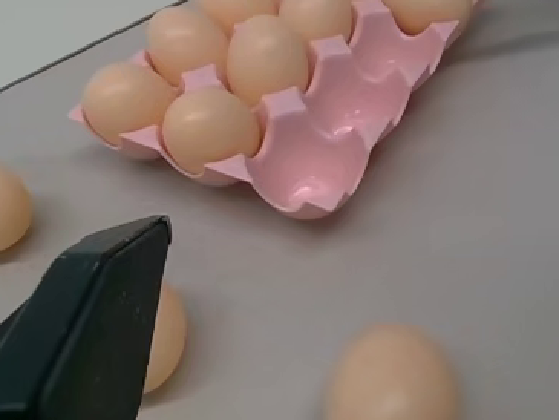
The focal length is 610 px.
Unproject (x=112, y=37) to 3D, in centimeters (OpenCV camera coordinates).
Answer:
(-10.2, -10.5, 37.2)

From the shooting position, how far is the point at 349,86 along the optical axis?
28.4cm

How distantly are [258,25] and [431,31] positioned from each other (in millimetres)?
88

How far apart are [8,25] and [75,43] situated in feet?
0.196

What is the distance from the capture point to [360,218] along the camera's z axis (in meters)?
0.252

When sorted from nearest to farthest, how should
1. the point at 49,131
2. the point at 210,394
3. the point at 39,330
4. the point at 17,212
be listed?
1. the point at 39,330
2. the point at 210,394
3. the point at 17,212
4. the point at 49,131

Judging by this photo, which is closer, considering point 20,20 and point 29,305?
point 29,305

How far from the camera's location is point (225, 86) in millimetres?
281

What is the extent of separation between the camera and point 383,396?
16.2 cm

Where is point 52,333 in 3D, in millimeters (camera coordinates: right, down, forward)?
(-24, 13, 66)

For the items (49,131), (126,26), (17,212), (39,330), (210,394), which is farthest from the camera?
(126,26)

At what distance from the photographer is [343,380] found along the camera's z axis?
0.558ft

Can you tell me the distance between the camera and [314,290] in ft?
0.744

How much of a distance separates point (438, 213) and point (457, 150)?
44mm

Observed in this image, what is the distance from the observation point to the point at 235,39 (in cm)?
27.5

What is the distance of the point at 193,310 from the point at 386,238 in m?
0.081

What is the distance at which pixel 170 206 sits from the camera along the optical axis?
26.7 cm

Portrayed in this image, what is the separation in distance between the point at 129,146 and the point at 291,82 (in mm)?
77

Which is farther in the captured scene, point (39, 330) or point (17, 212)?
point (17, 212)

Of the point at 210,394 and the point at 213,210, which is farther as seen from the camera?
the point at 213,210

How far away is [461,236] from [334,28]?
124 mm

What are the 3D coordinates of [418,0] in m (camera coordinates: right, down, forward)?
(0.070, -0.106, 0.299)

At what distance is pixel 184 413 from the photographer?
0.644 ft
